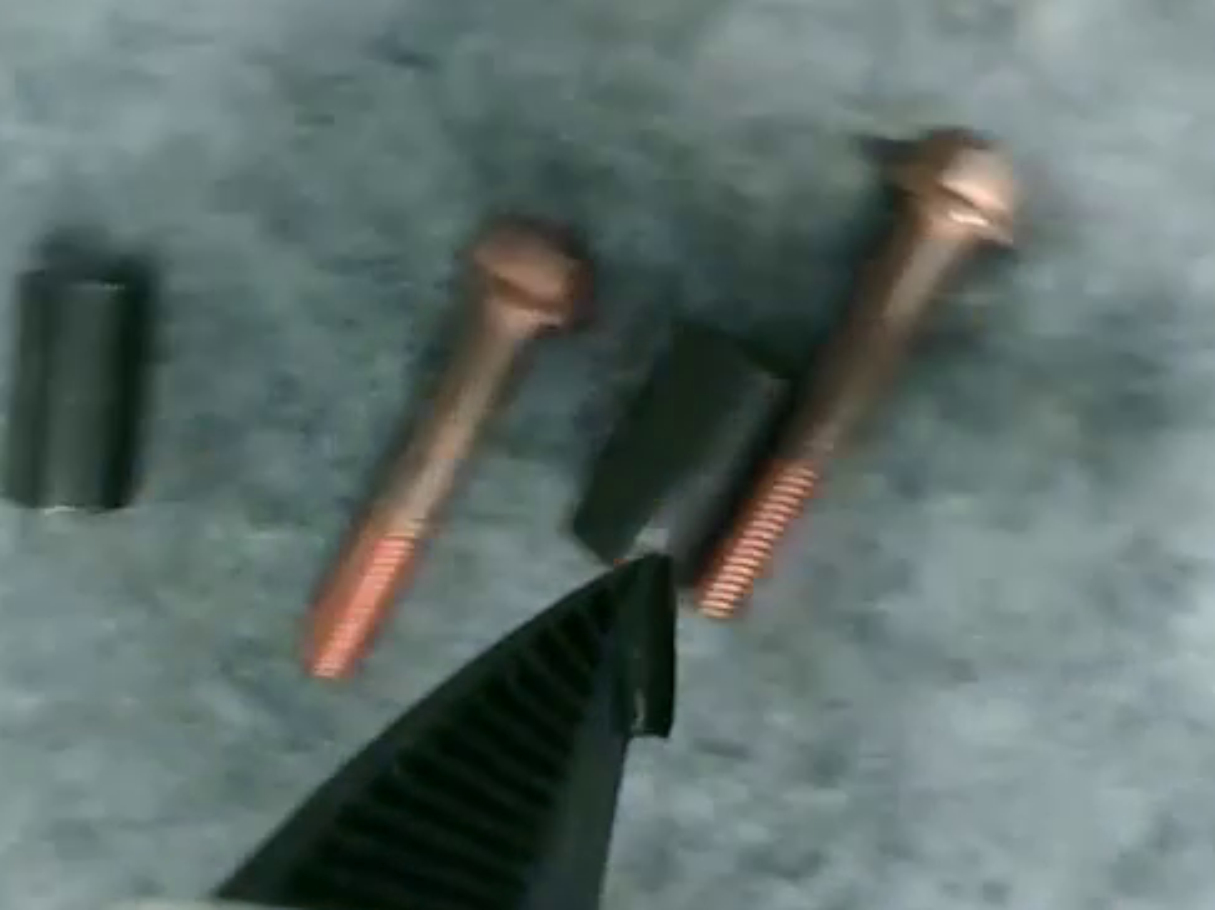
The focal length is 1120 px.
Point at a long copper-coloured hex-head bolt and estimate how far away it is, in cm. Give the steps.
Location: (530, 277)
Edges: (309, 622), (554, 236)
Span in pixels = √((554 - 309)² + (622 - 236)²) = 457 px
Real span ≈ 6.6 cm
Depth = focal length · real span / span in pixels = 1120 · 6.6 / 457 = 16.2 cm
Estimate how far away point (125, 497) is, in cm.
16.5
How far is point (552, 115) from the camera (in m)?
0.156
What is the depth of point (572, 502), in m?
0.158
